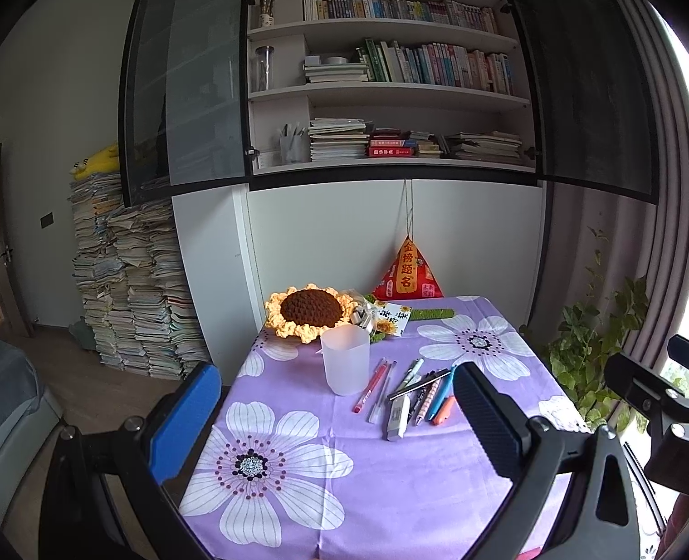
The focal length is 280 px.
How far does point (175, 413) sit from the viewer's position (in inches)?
2.78

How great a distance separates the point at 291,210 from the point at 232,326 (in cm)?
45.6

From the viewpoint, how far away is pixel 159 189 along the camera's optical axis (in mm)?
413

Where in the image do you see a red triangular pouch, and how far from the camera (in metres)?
(408, 271), 0.781 metres

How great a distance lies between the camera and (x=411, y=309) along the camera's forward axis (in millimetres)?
619

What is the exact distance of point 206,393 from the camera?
0.304 ft

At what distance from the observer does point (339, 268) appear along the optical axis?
0.914m

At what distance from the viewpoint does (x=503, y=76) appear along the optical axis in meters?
0.764

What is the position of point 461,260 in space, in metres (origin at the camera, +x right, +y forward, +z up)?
(0.406, 0.901, 0.068)

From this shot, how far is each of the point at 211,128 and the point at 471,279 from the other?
968mm

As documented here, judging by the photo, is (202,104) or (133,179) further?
(202,104)

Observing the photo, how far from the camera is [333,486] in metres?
0.268

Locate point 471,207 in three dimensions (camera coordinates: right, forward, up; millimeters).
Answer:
(419, 833, 240)

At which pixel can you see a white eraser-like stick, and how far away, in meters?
[397, 416], 0.354 meters

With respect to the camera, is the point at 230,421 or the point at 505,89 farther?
the point at 505,89

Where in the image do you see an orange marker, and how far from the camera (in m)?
(442,410), 0.360 m

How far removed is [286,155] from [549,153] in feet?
3.068

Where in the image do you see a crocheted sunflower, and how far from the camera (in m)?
(309,311), 0.562 m

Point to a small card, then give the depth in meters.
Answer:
(395,319), 0.591 meters

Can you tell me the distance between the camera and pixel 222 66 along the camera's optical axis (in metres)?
0.636

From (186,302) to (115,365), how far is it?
0.817 m

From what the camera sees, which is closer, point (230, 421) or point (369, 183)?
point (230, 421)

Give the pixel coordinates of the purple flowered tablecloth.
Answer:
(383, 487)
